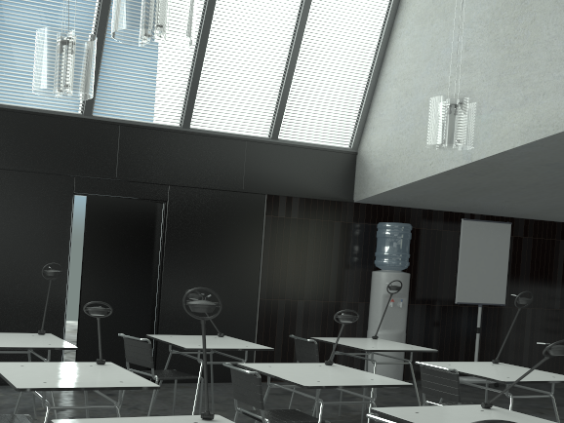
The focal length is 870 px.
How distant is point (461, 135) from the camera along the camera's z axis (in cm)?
651

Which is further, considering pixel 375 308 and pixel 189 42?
pixel 375 308

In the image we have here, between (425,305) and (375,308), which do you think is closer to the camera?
(375,308)

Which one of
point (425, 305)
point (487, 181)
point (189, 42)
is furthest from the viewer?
point (425, 305)

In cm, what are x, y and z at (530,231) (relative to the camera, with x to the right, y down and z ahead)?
(305, 25, 1072)

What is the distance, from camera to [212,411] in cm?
705

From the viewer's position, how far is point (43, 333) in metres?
6.31

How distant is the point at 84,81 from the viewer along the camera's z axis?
5.24 metres

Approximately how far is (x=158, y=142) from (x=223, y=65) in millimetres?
1006

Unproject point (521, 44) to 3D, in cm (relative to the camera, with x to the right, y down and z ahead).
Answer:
(202, -141, 748)

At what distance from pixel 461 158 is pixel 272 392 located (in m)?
2.87

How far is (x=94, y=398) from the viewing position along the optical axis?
7.46m

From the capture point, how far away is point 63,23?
26.0 ft

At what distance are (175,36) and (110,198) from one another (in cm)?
433

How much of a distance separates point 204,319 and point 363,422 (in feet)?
13.8

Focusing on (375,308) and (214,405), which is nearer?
(214,405)

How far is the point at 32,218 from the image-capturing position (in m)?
7.95

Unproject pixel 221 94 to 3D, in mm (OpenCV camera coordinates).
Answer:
(-600, -1166, 8714)

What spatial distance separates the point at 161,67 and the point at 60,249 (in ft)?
6.50

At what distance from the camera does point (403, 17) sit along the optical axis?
29.9 feet

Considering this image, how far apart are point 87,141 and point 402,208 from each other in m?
3.65

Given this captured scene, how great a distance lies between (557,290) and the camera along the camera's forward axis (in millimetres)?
10919

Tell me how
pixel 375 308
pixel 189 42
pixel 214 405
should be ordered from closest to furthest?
pixel 189 42
pixel 214 405
pixel 375 308
